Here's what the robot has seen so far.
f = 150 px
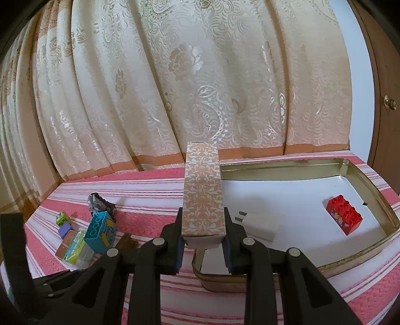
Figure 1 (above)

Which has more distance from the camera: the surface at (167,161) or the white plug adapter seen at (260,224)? surface at (167,161)
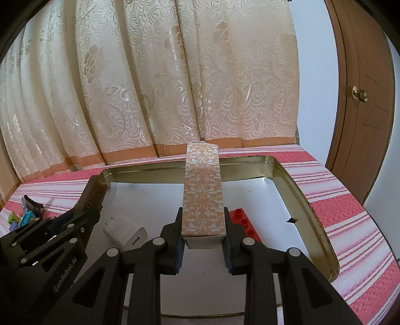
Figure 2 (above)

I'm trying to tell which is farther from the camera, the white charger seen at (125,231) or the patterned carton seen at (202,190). white charger
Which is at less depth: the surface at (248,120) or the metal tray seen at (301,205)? metal tray seen at (301,205)
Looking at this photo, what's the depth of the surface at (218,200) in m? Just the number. 0.093
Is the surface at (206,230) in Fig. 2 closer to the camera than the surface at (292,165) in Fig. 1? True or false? true
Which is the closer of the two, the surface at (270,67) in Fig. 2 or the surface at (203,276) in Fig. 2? surface at (203,276) in Fig. 2
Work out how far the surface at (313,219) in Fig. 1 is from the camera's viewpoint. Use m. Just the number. 0.177
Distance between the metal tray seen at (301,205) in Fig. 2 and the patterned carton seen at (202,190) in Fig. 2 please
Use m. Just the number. 0.127
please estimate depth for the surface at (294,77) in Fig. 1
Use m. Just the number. 0.242
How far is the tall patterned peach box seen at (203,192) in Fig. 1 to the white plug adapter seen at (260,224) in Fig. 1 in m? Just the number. 0.122
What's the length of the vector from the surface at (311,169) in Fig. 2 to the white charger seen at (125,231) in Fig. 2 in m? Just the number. 0.350
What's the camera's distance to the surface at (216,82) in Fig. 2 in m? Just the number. 0.260
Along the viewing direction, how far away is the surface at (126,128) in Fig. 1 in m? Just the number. 0.402
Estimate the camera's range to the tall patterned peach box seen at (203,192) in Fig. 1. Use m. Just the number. 0.093
